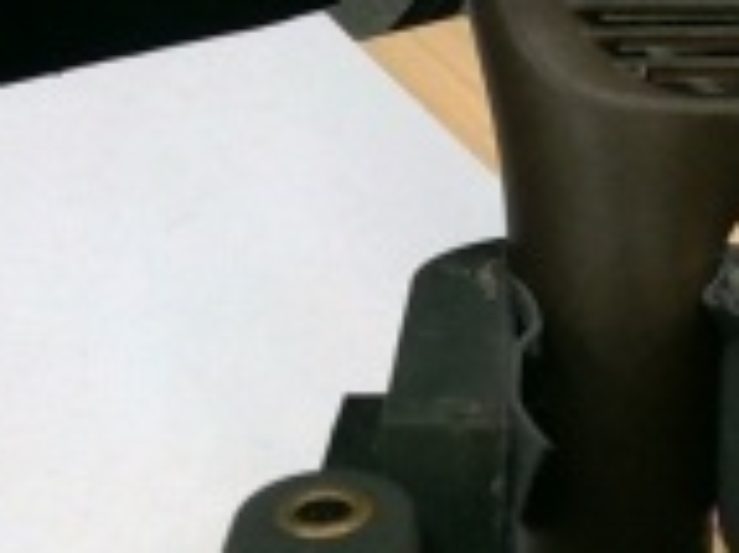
Input: How far does pixel column 617, row 95 lie from the point of view of this shot? Roughly is fine. Tell me briefly.
Output: The depth is 78 millimetres.
Input: How much is the distance from the dark brown plastic comb at column 643, row 173 to pixel column 617, row 95? Roughly is fine. Tell me briefly.
Output: About 6 millimetres, straight-line.
Input: Looking at this photo, would you say the dark brown plastic comb at column 643, row 173 is nearer to the camera than pixel column 229, row 302? (Y/N)
Output: Y
Input: From the camera, how far is pixel column 240, row 80? Roughly is fine. Tell me briefly.
Output: Maybe 466 millimetres.
Input: how far is pixel column 245, row 214 from pixel column 658, row 245 in real life
Roughly is fine. Tell me briefly.
Output: Around 332 millimetres, point to point.
Input: How far off is pixel column 111, row 457 from whoever took this picture? Roughly is fine. Tell me briefly.
Output: Estimated at 327 millimetres.
Input: What's the z-distance of pixel column 245, row 214 from the camera? Roughly is fine. Tell me briefly.
Output: Roughly 407 millimetres.
